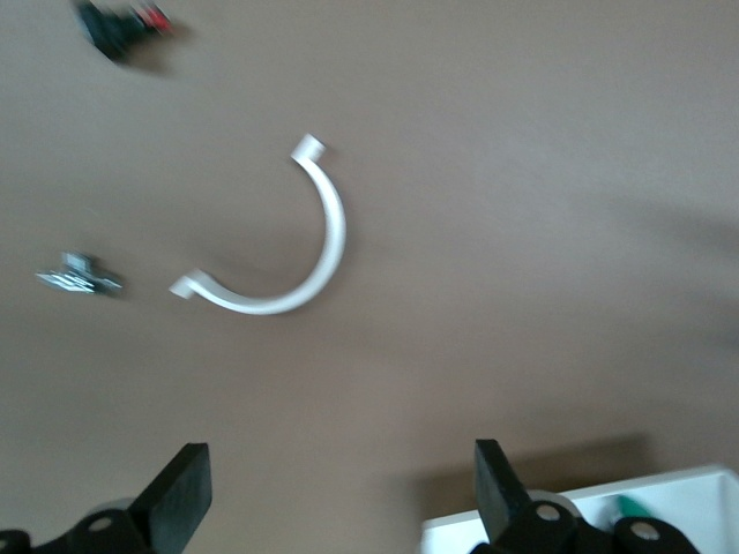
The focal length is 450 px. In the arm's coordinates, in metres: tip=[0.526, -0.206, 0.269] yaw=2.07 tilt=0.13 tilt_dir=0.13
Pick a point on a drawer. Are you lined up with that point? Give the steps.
Drawer: at (680, 508)
Spot straight below the gripper: (375, 287)
Offset right in the image ≈ 0.293 m
Offset up in the image ≈ -0.217 m
Image right, in the arm's axes = (cos(yaw), sin(yaw)) = (cos(2.07), sin(2.07)) = (-0.479, 0.878)
Image up, in the arm's axes = (-sin(yaw), cos(yaw)) = (-0.878, -0.479)
Move = offset right * image right + offset up * image up = 0.293 * (-0.479, 0.878) + (-0.217) * (-0.878, -0.479) = (0.050, 0.361) m
Target = tip + move = (0.526, -0.206) + (0.050, 0.361) = (0.576, 0.155) m
Length of the move = sqrt(0.050^2 + 0.361^2) = 0.364 m
Lined up (within 0.02 m)? 0.364 >= 0.02, so no
